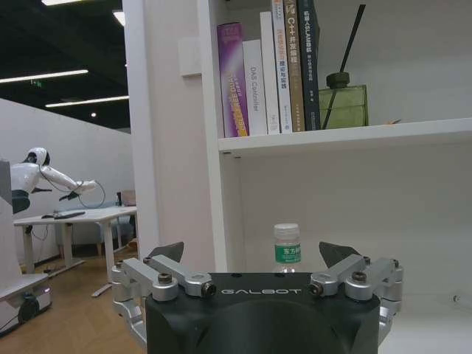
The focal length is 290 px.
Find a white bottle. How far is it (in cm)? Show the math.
Position in the image: (285, 232)
Edges: (274, 248), (300, 248)
Apparent span = 300 - 274 = 26 px
True span ≈ 4.0 cm
Depth = focal length × true span / apparent span = 290 × 4.0 / 26 = 44.6 cm
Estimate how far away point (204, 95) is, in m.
0.442
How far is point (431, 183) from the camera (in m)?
0.622
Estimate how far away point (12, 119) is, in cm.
340.8
